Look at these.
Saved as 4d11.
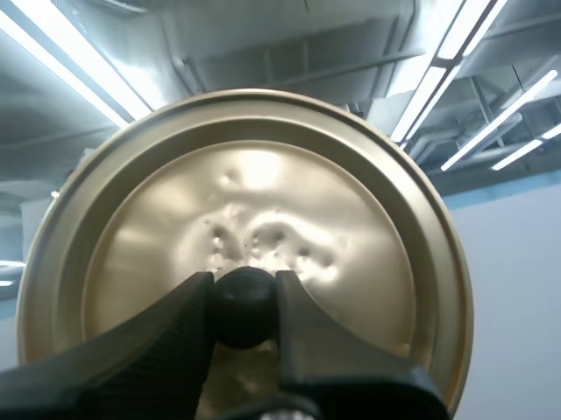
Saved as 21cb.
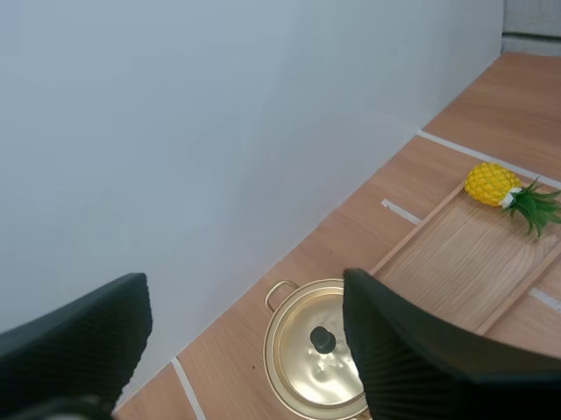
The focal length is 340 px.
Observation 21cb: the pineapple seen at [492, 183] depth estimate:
0.5 m
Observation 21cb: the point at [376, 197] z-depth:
0.6 m
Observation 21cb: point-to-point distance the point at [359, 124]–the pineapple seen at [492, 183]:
0.2 m
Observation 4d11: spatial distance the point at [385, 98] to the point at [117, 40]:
1.9 m
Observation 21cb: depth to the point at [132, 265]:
0.4 m
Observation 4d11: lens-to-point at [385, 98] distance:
2.7 m
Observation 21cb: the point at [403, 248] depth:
0.5 m
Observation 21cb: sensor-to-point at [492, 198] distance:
0.5 m
